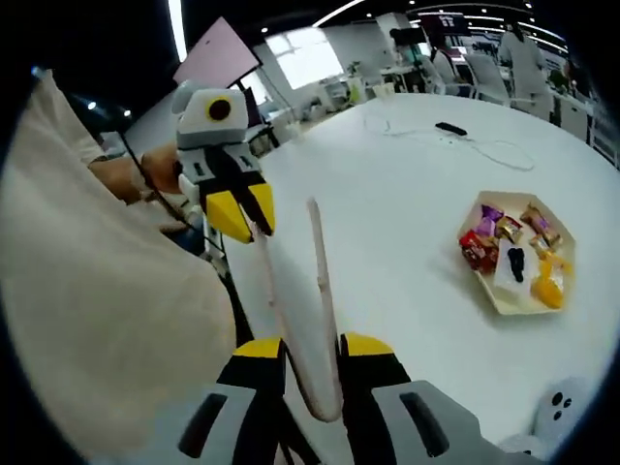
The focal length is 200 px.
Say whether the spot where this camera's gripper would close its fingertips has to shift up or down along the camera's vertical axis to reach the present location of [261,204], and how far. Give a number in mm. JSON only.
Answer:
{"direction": "up", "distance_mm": 83}

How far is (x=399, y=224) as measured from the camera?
1.006ft

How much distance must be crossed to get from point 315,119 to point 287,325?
491.5 cm

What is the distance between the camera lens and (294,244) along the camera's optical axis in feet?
1.241

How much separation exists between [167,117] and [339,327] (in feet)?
16.405

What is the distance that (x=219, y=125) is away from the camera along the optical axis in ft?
0.553

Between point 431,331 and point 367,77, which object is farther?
point 367,77

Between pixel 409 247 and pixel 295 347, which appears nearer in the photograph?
pixel 295 347

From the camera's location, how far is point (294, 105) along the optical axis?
415.4 cm

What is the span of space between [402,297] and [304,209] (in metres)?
0.284

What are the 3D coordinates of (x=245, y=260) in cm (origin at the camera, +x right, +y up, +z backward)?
(-14.1, -4.1, -40.9)

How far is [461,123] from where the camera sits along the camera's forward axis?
44.7 cm

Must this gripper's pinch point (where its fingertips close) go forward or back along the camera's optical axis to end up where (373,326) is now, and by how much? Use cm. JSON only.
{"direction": "forward", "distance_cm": 9.3}

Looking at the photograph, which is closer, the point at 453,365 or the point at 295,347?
the point at 453,365

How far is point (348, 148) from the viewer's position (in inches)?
22.61

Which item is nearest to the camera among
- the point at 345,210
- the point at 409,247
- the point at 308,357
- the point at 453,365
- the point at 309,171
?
the point at 453,365

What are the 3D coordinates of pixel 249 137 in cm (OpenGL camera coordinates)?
(-33.0, 53.2, -92.5)

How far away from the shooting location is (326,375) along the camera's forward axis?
201 mm

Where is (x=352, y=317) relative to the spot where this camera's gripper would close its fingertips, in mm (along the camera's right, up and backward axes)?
(37, -41, -113)

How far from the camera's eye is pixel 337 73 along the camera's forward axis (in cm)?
396.1

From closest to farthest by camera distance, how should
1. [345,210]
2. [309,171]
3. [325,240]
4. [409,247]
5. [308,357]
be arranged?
1. [308,357]
2. [409,247]
3. [325,240]
4. [345,210]
5. [309,171]

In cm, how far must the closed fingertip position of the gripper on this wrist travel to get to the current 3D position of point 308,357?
13.3

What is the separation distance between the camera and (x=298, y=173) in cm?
58.1

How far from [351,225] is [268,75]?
5.109m

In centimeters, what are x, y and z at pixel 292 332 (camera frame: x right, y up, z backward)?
(-2.9, -12.5, -25.7)

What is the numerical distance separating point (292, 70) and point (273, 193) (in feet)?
16.496

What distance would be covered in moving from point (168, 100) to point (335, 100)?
3.795m
